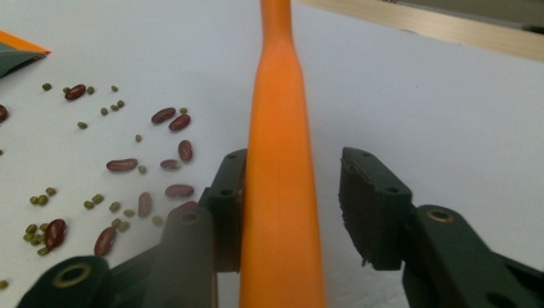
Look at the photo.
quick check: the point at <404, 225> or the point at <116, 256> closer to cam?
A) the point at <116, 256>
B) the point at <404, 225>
B

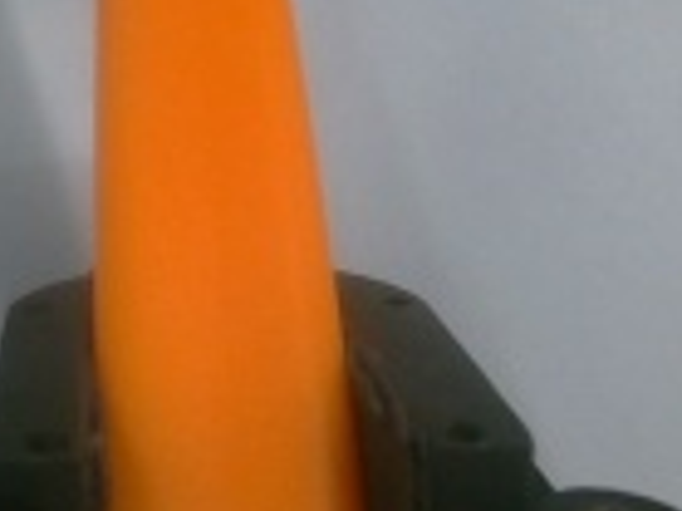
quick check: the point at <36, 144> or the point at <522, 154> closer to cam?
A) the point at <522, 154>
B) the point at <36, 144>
B

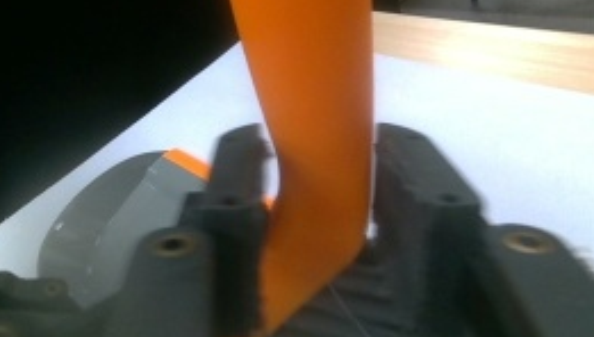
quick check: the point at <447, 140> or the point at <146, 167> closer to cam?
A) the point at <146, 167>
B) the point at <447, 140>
B

